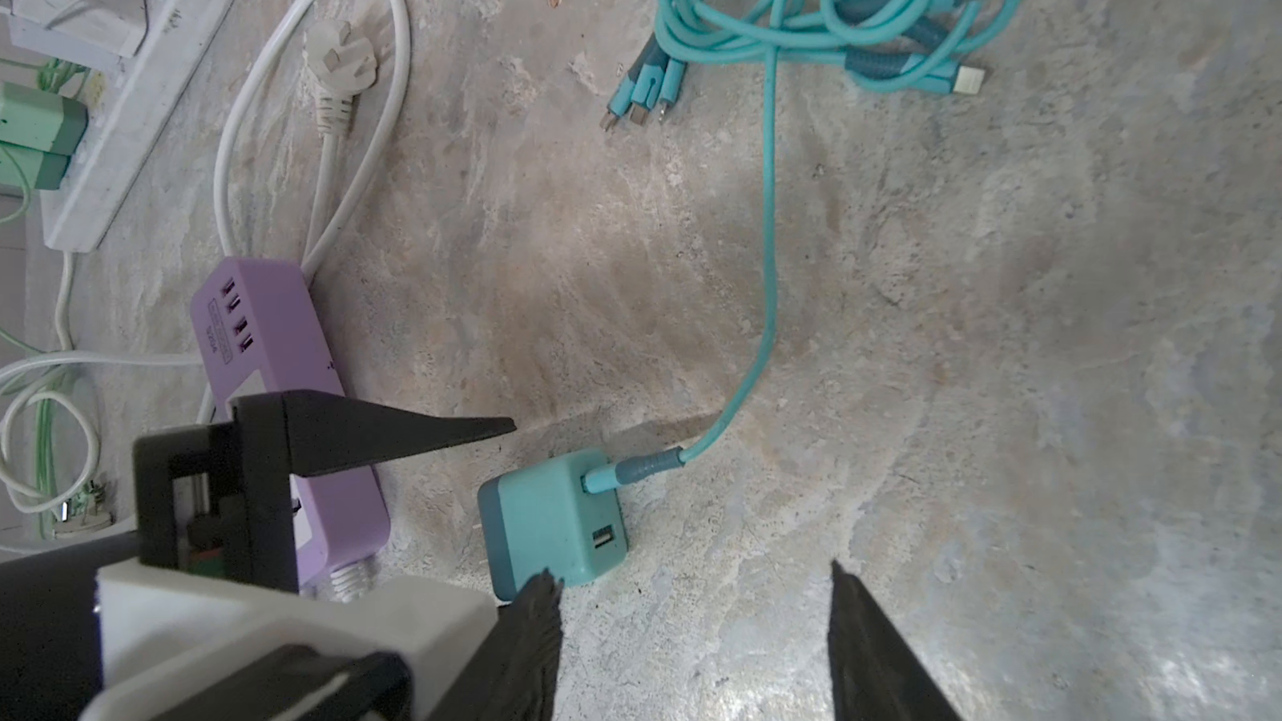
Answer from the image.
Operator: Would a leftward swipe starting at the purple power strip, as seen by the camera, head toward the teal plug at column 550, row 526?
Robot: No
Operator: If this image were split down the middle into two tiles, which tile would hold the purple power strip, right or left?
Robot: Left
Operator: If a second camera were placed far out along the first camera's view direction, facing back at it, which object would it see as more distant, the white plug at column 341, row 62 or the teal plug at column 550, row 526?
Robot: The teal plug
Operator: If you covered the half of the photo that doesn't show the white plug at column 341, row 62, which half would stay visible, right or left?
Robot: Left
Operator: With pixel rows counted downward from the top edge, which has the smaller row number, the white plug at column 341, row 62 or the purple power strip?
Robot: The white plug
